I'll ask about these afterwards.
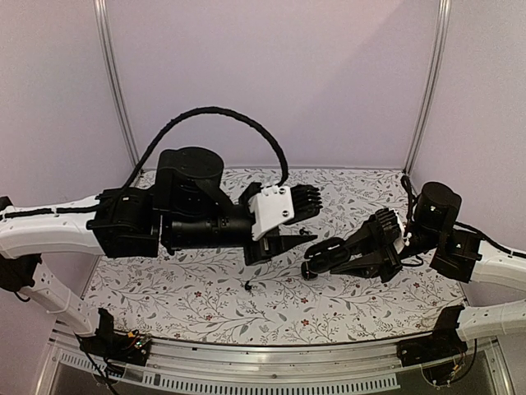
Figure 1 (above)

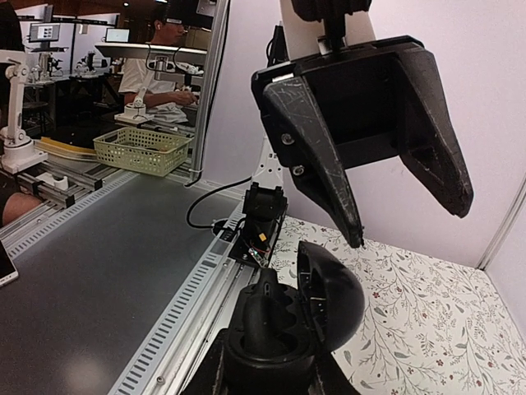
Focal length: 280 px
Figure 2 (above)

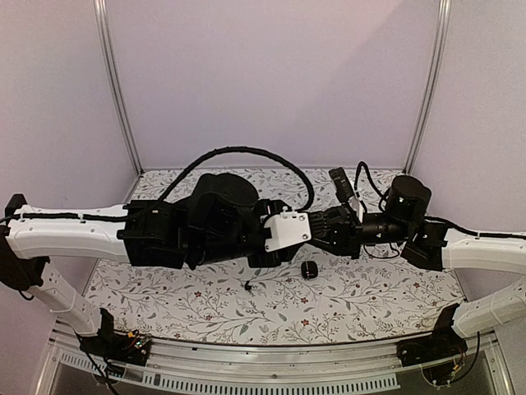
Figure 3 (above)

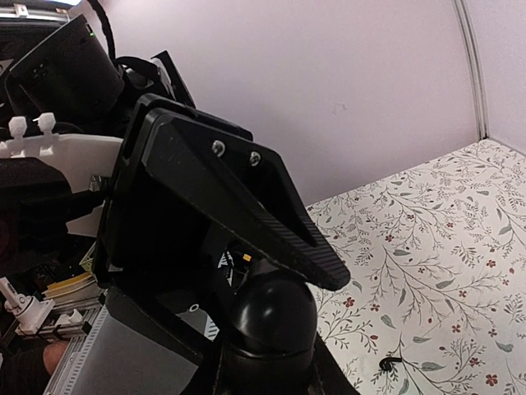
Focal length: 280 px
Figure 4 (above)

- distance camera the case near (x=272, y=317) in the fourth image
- Approximately 6.4 centimetres
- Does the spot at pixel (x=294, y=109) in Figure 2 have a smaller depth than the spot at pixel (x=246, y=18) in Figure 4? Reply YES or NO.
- YES
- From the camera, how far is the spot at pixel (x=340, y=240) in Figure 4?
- Approximately 56.0 centimetres
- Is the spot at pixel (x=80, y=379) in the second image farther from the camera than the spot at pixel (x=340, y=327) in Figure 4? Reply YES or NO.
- NO
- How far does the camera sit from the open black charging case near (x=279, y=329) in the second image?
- Approximately 6.6 centimetres
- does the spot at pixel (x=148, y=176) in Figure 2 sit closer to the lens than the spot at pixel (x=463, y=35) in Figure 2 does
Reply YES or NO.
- NO
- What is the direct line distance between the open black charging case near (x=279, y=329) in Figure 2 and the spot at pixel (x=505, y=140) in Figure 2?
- Approximately 89.9 centimetres
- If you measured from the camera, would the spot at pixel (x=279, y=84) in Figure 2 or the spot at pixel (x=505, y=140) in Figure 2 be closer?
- The spot at pixel (x=279, y=84) in Figure 2
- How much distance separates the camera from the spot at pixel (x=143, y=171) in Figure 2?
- Approximately 83.7 centimetres
